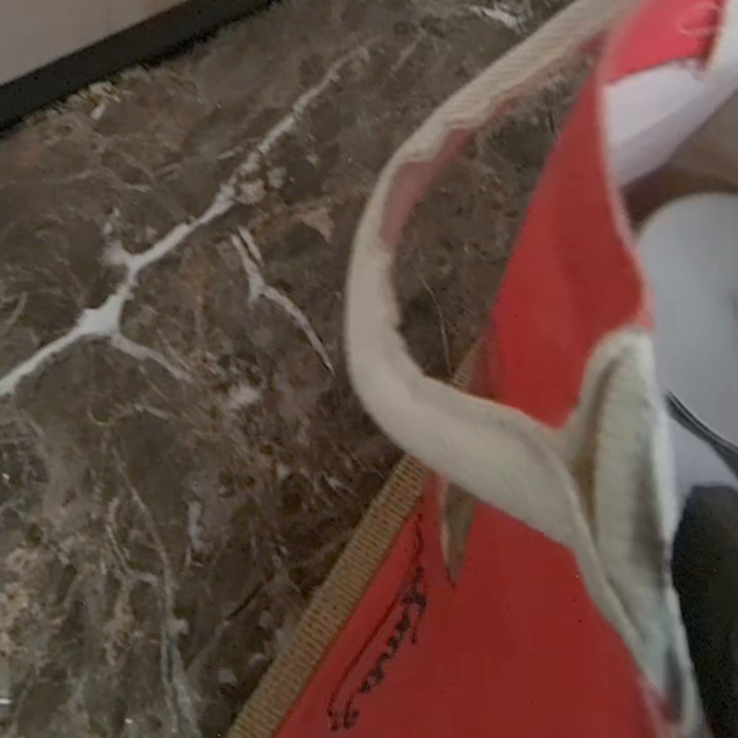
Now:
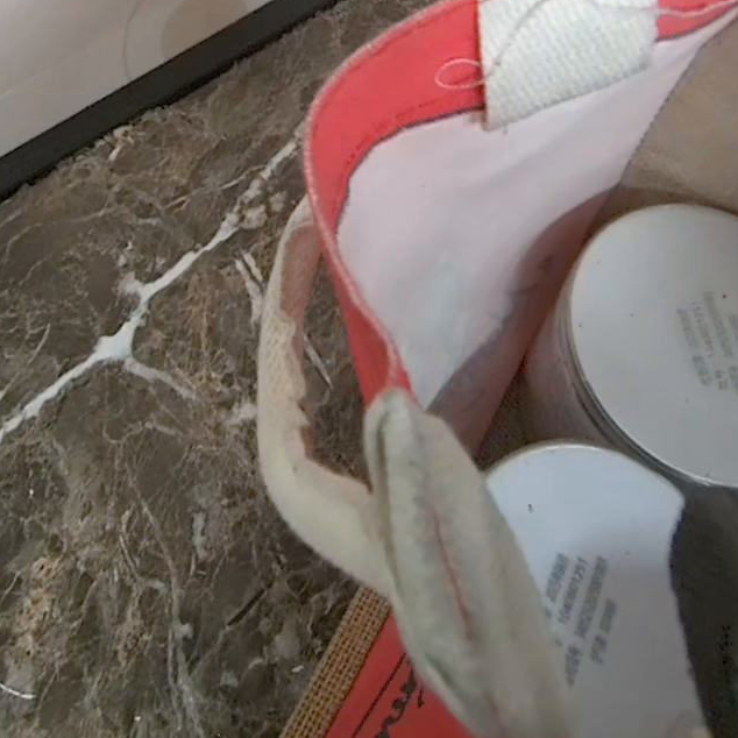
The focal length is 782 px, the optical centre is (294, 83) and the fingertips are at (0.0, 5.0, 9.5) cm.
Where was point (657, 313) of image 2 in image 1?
[709, 294]
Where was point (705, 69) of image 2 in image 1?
out of view
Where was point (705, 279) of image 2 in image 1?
out of view
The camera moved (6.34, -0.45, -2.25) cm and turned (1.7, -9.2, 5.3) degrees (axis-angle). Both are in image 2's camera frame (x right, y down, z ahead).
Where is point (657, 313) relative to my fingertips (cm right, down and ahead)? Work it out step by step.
Match in image 1: (709, 294)
Lens distortion: small
Without the rotation = (709, 294) rotated by (-1.7, 9.2, -5.3) degrees = (913, 294)
Shift in x = 913 - 657 = 256 px
Pixels from centre = 913 - 294 = 619 px
Depth = (focal length * move right - pixels from centre * move ahead) / shift = (782 * 6.34 - 619 * (-2.25)) / 256 = (4957.88 - (-1392.75)) / 256 = 6350.63 / 256 = 24.8 cm
Right of the camera: about 11.5 cm
Down from the camera: about 6.8 cm
Offset = (right, down, depth) - fingertips = (11.5, 6.8, 24.8) - (0.0, 5.0, 9.5) = (11.5, 1.8, 15.3) cm
If I closed now, would that point be between the fingertips? no
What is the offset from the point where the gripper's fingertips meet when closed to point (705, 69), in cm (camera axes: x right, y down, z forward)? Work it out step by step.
Match in image 1: out of view, so can't triangulate
Depth by eye: about 20.3 cm
Right of the camera = (x - centre x) * depth / focal length = (705 - 294) * 20.3 / 782 = 10.7 cm
Down from the camera = (y - centre y) * depth / focal length = (69 - 83) * 20.3 / 782 = -0.4 cm
Offset = (right, down, depth) - fingertips = (10.7, -0.4, 20.3) - (0.0, 5.0, 9.5) = (10.7, -5.4, 10.8) cm
If I closed now, would that point be between the fingertips? no
